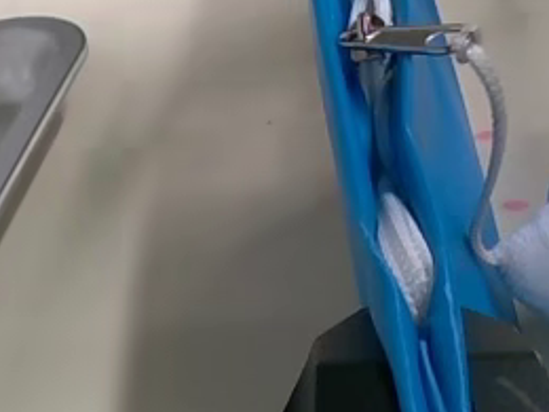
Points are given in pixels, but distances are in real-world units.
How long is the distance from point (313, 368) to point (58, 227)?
19.5cm

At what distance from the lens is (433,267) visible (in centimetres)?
8.0

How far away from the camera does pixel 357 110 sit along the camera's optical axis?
3.92 inches

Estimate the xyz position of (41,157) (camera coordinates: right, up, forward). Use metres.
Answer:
(-0.080, 0.017, 0.294)

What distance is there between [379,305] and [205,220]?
0.542 ft

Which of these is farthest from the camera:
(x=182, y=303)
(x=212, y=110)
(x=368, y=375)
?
(x=212, y=110)

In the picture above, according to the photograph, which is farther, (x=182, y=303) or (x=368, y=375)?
(x=182, y=303)

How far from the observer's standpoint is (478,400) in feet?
0.224

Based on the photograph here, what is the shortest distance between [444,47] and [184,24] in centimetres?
26.5

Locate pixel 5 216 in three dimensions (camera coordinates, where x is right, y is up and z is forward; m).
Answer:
(-0.085, -0.004, 0.269)

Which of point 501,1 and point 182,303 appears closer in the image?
point 182,303

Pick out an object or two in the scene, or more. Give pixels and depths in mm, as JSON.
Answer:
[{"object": "small metal clip", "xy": [398, 36], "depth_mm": 104}]

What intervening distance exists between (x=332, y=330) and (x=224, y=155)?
0.189 m

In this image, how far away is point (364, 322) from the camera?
8.0 cm

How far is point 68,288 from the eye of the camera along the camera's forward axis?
0.756 ft

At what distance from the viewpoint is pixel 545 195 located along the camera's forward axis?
0.216m

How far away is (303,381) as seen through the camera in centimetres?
7.3

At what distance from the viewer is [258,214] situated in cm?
23.5
